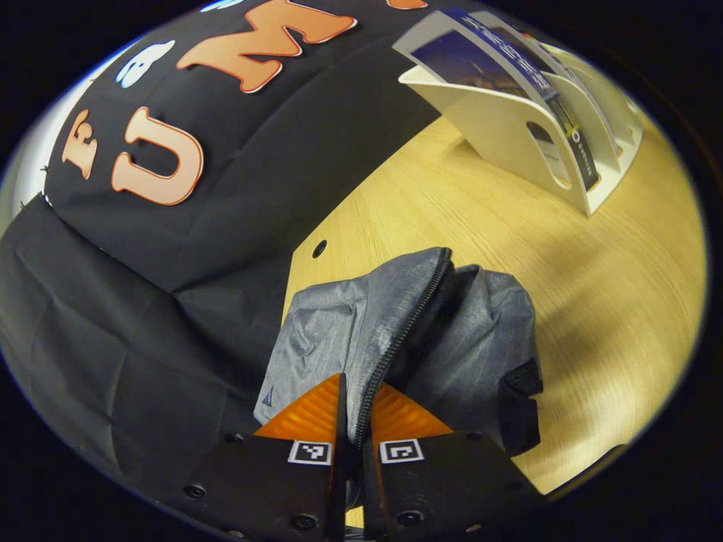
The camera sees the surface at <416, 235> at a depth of 35.0 cm.
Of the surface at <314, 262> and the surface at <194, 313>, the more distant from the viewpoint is the surface at <194, 313>.
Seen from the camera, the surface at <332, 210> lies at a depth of 67.9 cm.
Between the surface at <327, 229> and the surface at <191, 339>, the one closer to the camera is the surface at <327, 229>.
